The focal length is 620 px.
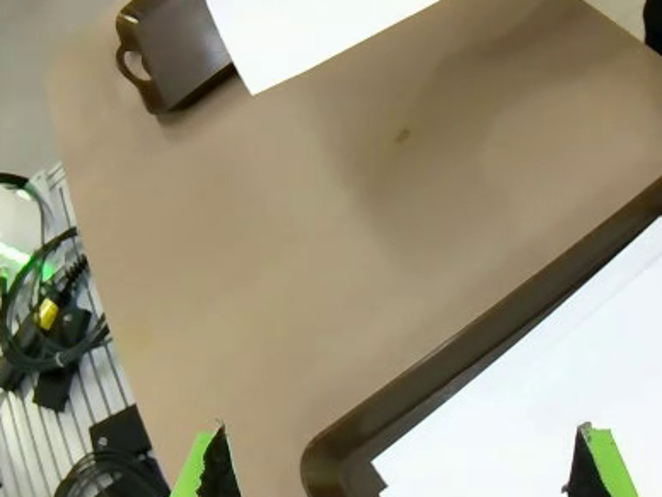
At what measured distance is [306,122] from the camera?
63.2 cm

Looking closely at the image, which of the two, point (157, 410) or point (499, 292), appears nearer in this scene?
point (499, 292)

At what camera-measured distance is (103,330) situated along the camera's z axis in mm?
792

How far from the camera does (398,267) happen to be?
517 millimetres

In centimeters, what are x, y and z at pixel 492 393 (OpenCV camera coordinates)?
(11.8, 10.7, 43.5)

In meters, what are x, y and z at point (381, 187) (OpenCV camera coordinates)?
(0.045, -0.056, 0.559)

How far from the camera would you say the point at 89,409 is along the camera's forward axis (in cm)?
76.7

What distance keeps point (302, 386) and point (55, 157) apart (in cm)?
219.9

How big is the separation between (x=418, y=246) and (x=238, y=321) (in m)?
0.178

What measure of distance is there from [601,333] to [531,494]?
12.9 centimetres

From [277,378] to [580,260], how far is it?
26.7 centimetres

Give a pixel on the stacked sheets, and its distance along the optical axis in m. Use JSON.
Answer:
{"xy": [637, 414], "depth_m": 0.387}

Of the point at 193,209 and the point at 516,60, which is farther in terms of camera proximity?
the point at 193,209

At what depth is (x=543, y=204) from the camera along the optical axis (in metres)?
0.489

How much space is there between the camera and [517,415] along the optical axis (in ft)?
1.383

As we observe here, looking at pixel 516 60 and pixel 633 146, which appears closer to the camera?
pixel 633 146

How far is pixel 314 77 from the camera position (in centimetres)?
65.6

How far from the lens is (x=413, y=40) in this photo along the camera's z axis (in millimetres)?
625
